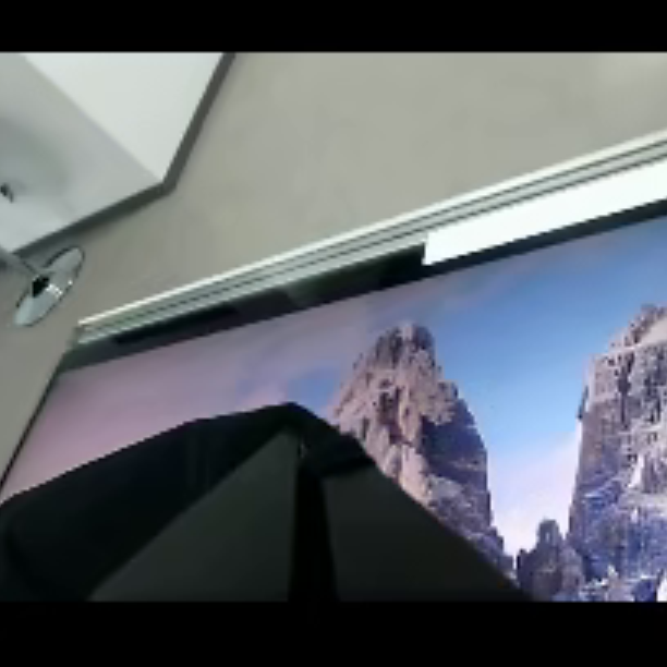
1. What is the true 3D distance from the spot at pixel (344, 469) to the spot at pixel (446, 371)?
581 millimetres
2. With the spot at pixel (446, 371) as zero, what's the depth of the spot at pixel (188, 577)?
Roughly -614 millimetres.
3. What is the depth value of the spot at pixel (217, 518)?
117 millimetres or so.
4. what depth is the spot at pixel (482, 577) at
It's about 101 millimetres away.
